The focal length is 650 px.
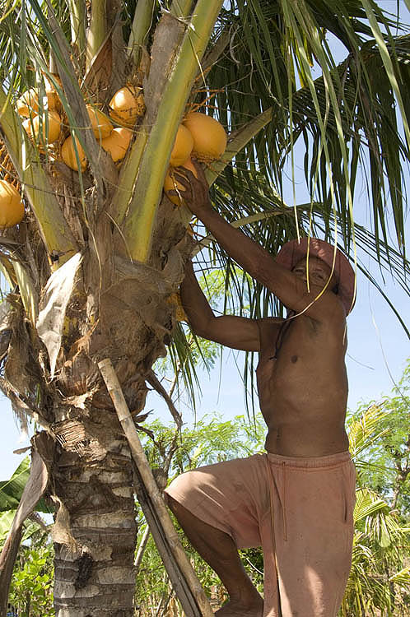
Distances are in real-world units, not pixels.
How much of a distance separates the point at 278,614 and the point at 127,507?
700mm

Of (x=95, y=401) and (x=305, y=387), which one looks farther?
(x=305, y=387)

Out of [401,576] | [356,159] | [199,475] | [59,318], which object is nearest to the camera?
[59,318]

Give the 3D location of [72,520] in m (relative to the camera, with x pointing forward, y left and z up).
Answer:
(2.19, 0.45, -0.72)

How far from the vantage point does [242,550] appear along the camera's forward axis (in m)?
7.13

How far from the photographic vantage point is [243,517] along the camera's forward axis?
262 cm

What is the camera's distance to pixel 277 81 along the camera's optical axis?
83.1 inches

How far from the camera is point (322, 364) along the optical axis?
8.84 ft

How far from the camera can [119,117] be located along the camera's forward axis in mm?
2338

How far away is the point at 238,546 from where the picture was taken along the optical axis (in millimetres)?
2625

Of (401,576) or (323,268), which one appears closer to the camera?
(323,268)

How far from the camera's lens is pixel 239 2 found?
261 cm

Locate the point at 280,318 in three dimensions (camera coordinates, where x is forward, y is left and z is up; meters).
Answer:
(3.18, -0.37, -0.05)

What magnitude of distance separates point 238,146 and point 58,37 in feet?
3.59

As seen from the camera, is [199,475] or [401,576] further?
[401,576]

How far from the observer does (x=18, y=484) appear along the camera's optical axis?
6.29 m

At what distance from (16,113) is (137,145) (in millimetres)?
431

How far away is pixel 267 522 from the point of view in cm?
259

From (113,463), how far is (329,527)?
881mm

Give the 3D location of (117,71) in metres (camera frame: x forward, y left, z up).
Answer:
(2.52, 0.34, 0.92)

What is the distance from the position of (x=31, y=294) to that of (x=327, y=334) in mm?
1220

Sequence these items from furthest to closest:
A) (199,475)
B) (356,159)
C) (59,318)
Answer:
(356,159) → (199,475) → (59,318)

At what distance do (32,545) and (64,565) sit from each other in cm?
757
